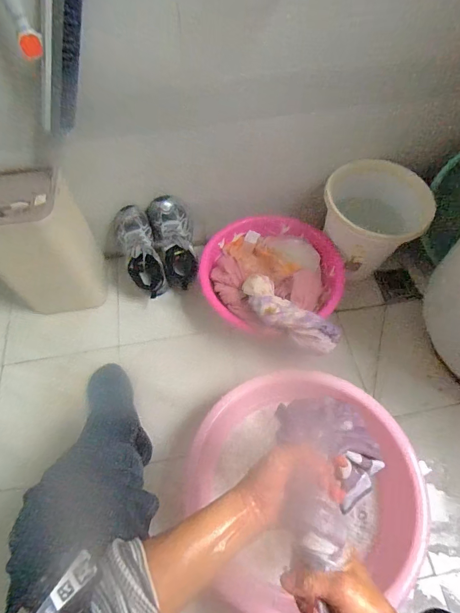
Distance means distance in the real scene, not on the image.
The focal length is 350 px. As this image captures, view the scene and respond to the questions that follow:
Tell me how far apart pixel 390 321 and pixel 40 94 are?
0.943 m

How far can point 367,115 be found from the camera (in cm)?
85.9

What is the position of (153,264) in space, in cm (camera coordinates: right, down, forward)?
(-19.7, -10.9, 89.8)

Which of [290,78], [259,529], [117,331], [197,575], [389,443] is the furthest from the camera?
[117,331]

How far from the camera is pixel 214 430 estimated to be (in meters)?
0.705

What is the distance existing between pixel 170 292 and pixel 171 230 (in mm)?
181

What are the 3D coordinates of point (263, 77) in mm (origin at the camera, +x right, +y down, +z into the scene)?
(74, -508, 774)

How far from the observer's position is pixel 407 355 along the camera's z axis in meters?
0.903

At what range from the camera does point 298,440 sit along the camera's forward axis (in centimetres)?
40.9

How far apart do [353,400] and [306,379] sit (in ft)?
0.344

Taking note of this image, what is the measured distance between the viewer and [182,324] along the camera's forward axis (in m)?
0.987

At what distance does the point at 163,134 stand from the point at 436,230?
768 mm

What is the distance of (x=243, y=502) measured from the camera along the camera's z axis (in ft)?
1.248

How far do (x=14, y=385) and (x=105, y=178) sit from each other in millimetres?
556

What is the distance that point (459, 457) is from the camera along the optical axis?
812mm

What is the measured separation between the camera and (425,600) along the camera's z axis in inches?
25.18

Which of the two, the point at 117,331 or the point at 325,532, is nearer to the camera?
the point at 325,532

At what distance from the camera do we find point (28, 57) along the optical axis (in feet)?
1.854

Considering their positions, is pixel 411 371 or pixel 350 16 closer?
pixel 350 16

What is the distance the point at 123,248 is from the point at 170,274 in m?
0.141

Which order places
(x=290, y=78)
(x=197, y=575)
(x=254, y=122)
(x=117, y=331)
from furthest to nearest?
(x=117, y=331) → (x=254, y=122) → (x=290, y=78) → (x=197, y=575)

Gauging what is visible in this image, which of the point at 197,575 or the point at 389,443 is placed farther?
the point at 389,443

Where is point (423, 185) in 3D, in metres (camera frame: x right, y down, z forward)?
(0.461, -0.290, 0.832)
